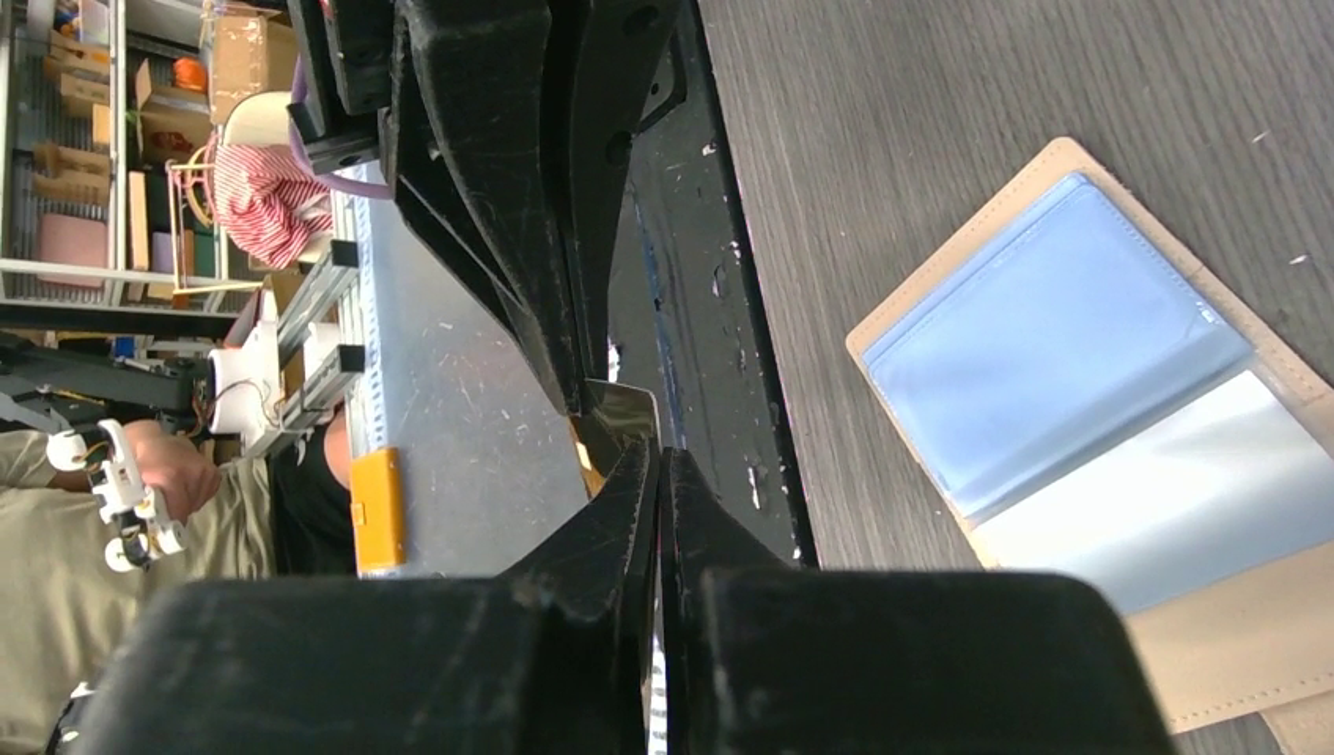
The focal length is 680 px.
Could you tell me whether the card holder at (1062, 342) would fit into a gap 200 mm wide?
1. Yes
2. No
1

